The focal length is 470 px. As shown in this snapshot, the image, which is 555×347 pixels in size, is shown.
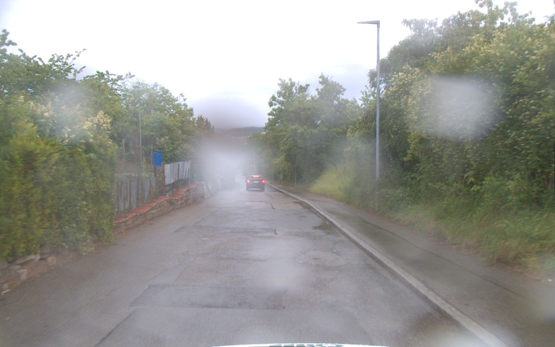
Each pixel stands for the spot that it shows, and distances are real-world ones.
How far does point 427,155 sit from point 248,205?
442 inches

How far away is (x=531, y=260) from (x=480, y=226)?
1.58 meters

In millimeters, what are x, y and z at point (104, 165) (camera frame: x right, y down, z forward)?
(-3656, -93, 9597)

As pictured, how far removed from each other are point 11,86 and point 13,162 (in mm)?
25985

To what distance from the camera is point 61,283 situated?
253 inches

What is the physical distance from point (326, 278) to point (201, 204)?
16.4m

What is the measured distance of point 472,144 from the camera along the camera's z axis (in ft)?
32.0

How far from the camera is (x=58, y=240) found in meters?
7.51

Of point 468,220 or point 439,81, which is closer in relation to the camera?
point 468,220

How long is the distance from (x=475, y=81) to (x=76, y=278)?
25.8 ft

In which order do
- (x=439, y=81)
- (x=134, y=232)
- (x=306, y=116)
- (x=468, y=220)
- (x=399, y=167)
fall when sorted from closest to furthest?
(x=468, y=220) → (x=439, y=81) → (x=134, y=232) → (x=399, y=167) → (x=306, y=116)

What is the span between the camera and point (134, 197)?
13.9 m

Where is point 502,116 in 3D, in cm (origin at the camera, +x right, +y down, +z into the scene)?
(398, -94, 843)

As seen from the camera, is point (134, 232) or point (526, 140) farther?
point (134, 232)

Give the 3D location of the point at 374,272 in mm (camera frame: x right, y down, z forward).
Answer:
(1456, 1532, 7347)

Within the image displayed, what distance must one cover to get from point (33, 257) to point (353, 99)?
38.7 metres

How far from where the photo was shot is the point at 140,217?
13.1 metres

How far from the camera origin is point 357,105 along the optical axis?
43.2m

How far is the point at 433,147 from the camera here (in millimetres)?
12394

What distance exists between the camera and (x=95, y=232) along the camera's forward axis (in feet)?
30.9

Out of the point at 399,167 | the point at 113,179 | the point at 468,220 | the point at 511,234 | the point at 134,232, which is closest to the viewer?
the point at 511,234

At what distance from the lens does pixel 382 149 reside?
15716mm
